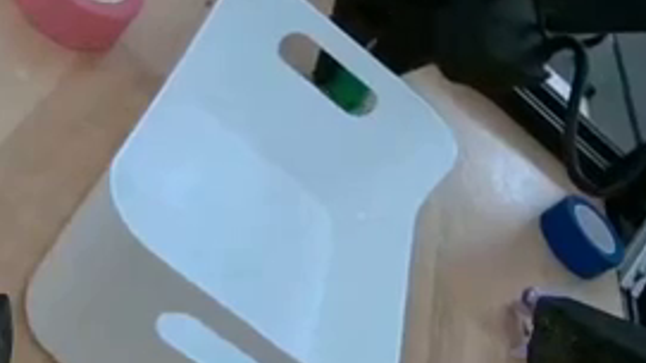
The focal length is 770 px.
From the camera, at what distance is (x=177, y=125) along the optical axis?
38.0 centimetres

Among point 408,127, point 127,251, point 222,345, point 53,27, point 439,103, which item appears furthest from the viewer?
point 439,103

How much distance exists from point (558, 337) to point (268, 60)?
0.972 feet

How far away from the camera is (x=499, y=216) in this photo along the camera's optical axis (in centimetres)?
57.5

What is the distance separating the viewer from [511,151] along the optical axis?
25.88 inches

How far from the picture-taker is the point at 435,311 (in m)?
0.449

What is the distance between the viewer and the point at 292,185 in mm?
418

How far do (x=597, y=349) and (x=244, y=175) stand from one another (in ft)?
1.015

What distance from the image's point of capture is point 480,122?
65.3 cm

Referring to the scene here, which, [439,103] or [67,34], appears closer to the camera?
[67,34]

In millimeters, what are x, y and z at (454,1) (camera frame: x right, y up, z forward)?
(65, 93, 414)

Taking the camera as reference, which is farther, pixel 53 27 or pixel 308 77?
pixel 308 77

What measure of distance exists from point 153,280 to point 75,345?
5.5 centimetres

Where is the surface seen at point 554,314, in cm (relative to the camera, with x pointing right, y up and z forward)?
(2.9, -1.7, 10.5)

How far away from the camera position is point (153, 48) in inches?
16.15

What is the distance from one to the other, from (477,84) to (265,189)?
0.415 ft

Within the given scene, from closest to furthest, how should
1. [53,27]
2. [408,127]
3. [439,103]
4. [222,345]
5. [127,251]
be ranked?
[127,251] → [222,345] → [53,27] → [408,127] → [439,103]

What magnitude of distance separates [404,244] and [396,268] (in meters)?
0.015

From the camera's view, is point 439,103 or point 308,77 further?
point 439,103

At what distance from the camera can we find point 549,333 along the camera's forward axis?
0.349 ft

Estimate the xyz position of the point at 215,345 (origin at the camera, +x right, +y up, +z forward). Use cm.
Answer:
(-3.5, -5.3, 24.8)

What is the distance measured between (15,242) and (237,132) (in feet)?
0.507

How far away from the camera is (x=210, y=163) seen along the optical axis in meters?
0.382
